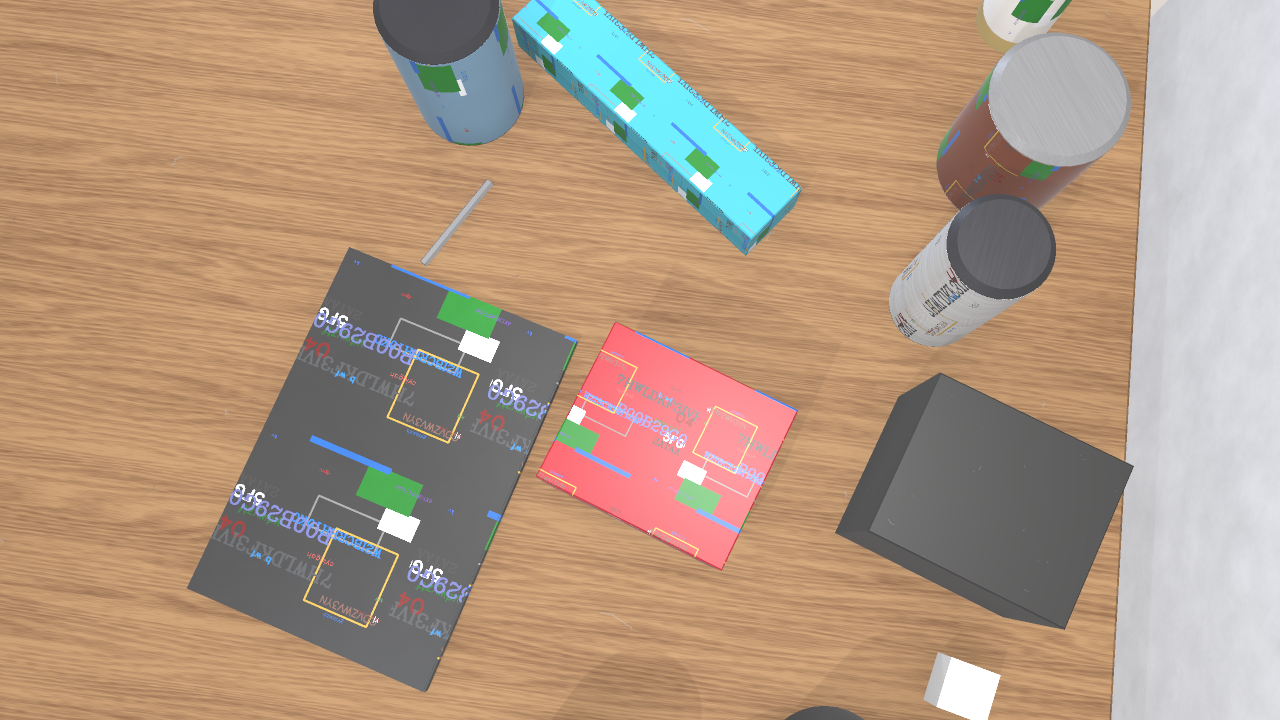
Q: How far is the box at x=986, y=501 from where the picture was taken, in m? No need to be exact.
A: 0.53 m
Q: How far is the can at x=973, y=270 from where the picture was taken, in m? No need to be exact.
A: 0.51 m
Q: How far is the surface at x=1108, y=231 from where the picture was taken, in m? No need to be exact.
A: 0.65 m
Q: How far is the surface at x=643, y=326 from where the picture was taken, in m? No need to be exact.
A: 0.64 m
Q: How far is the surface at x=339, y=53 from where the picture was taken, in m? No need to be exact.
A: 0.68 m
Q: How far is the surface at x=1173, y=173 from where the picture was taken, in m? No need to be exact.
A: 1.36 m
Q: How far is the box at x=986, y=501 located from the can at x=973, y=270, in m? No need to be exact.
A: 0.12 m
Q: If you stretched a string from the surface at x=339, y=53 straight to the surface at x=643, y=326, how long would it be, in m? No need to be exact.
A: 0.26 m
